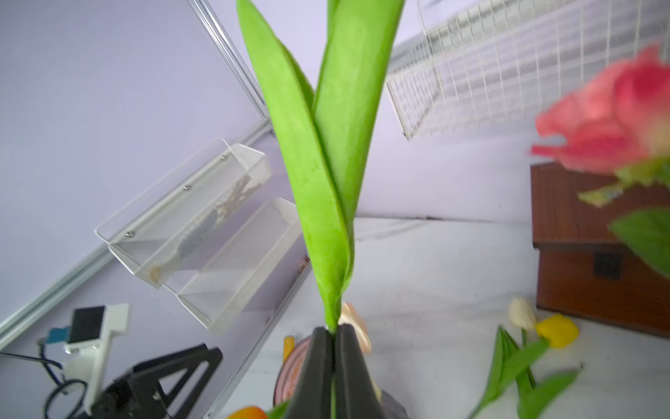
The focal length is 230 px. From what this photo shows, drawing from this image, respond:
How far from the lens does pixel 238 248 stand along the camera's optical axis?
634 mm

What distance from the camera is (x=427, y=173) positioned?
0.541 meters

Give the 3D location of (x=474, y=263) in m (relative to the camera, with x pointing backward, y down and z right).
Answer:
(-0.482, 0.111, 0.295)

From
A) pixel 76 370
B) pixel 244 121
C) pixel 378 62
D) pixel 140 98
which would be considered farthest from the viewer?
pixel 244 121

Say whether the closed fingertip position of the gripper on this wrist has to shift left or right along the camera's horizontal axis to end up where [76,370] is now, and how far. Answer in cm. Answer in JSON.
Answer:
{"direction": "left", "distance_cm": 24.7}

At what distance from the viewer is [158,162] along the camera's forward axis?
0.536 meters

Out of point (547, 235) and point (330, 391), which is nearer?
point (330, 391)

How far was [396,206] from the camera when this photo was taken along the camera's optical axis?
67.7 centimetres

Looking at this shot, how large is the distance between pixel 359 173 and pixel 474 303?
470 millimetres

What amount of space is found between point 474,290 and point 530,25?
1.293ft

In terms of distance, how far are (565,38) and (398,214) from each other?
0.467 metres

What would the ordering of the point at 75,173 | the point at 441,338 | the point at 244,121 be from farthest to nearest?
the point at 244,121
the point at 75,173
the point at 441,338

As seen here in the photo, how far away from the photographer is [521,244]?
1.508 ft

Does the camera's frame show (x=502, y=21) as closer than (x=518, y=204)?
Yes

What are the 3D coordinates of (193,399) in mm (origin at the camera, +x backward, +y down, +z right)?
(-230, 178, -135)

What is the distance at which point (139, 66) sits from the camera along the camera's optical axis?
50.9 cm

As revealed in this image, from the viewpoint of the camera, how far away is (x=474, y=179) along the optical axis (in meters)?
0.482

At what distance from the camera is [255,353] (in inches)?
23.97

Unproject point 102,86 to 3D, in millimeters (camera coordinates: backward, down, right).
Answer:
(-467, -220, -458)

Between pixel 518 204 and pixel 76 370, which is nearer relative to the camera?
pixel 76 370

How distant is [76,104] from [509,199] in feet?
2.802

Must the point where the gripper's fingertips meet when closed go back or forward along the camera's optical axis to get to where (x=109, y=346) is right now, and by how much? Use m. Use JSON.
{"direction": "forward", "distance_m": 0.147}

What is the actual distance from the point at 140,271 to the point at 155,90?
1.245 feet

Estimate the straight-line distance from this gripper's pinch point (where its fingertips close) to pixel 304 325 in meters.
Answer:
0.552

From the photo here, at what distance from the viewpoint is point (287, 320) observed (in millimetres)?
634

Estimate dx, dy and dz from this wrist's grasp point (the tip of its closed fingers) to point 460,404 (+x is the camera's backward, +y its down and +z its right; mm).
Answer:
(-246, 221, 189)

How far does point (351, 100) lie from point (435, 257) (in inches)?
21.61
